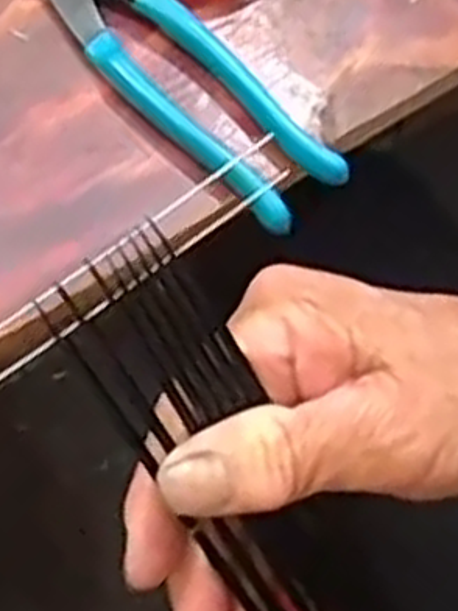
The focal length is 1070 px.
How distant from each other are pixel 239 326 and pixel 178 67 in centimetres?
14.4

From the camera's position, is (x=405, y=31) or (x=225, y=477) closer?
(x=225, y=477)

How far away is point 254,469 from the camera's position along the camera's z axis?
274 millimetres

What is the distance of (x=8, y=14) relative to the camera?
0.398m

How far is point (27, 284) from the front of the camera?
35.8 centimetres

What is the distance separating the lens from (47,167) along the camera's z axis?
373 millimetres

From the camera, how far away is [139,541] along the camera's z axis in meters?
0.284

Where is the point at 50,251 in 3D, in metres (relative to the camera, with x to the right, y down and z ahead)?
(-0.061, -0.018, 0.362)

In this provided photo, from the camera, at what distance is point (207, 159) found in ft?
1.234

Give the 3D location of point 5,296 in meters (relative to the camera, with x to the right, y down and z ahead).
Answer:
(-0.075, -0.003, 0.357)

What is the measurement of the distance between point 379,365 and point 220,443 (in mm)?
45

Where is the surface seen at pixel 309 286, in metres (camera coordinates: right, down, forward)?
(0.021, -0.005, 0.286)

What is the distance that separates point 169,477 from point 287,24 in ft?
0.673

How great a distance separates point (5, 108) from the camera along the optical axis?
14.99 inches

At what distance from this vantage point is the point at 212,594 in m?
0.298

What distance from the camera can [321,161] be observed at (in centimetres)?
37.3

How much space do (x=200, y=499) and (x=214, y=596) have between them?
0.123 ft

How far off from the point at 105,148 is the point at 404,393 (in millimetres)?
156

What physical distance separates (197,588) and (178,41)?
7.77 inches
